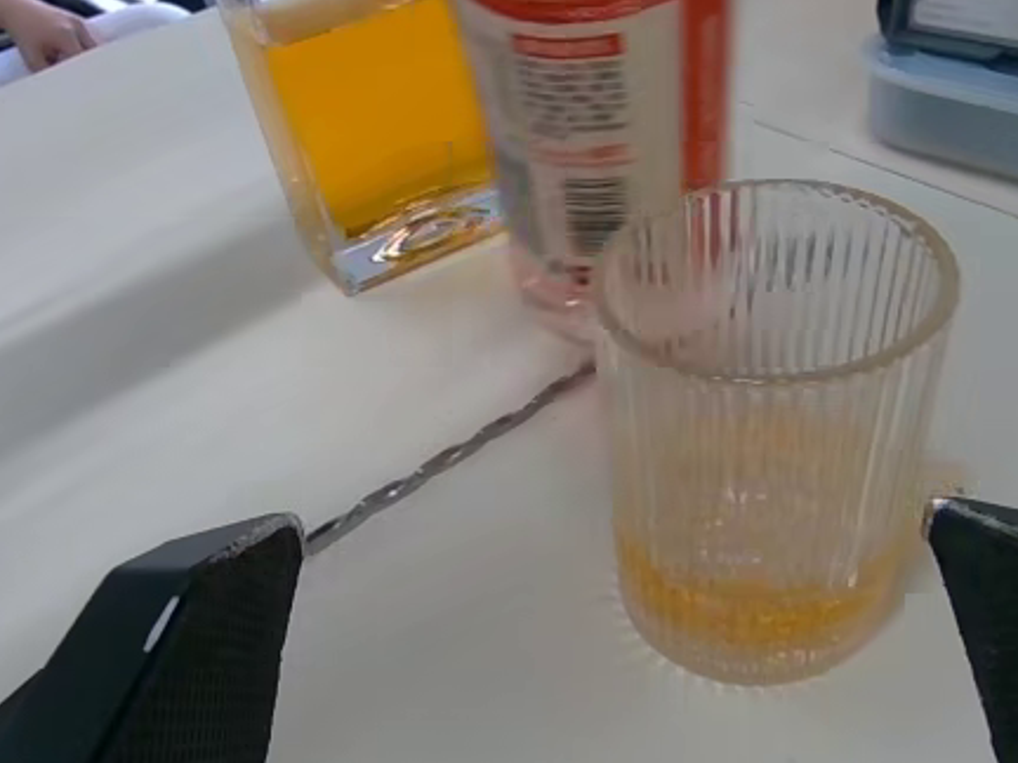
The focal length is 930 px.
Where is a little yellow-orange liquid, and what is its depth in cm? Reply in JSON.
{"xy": [750, 587], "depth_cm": 19.5}
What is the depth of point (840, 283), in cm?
19.7
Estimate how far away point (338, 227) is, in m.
0.338
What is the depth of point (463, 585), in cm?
24.9
